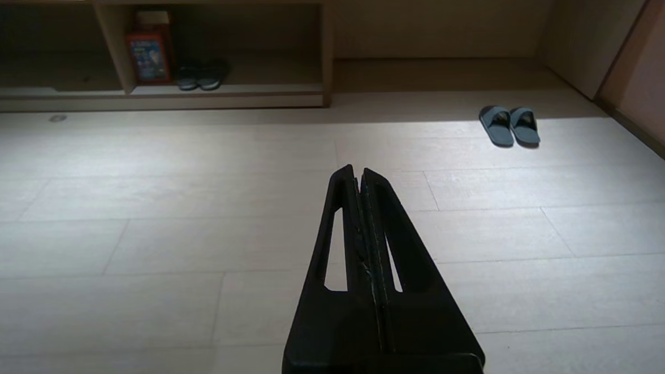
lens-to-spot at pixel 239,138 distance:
1.37 metres
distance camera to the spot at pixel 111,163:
1.23 metres
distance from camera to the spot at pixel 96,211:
1.05 metres
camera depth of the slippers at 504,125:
1.44 metres
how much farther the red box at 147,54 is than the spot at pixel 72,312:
0.66 metres
